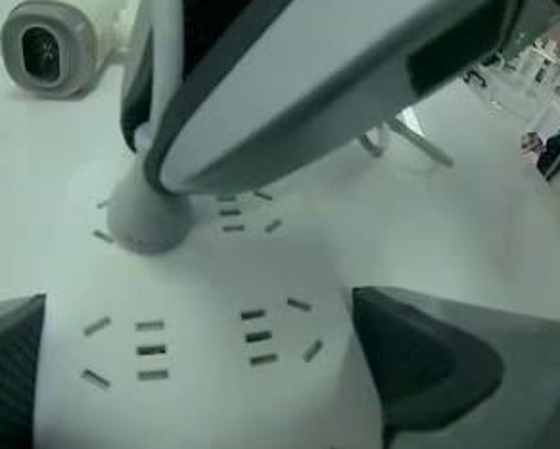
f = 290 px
Question: i need the depth for the spot at (108, 58)
(in inches)
Answer: About 7.5 in.

Question: how far is it the spot at (108, 58) to the spot at (70, 219)
(in inches)
Answer: About 7.5 in.

Question: What's the distance to the spot at (175, 265) from the camera position? (in inches)
Answer: About 3.3 in.

Question: Could you estimate how far the spot at (415, 373) is from the camera? (in inches)
Answer: About 2.1 in.

Question: Please compare the spot at (284, 200) and the spot at (70, 219) and say which is nearer to the camera.
Answer: The spot at (70, 219).

Question: distance camera the spot at (338, 313)
(in inches)
Answer: About 3.5 in.

Question: The spot at (265, 225): more than 2.4 in from the lens or not?
Answer: Yes.

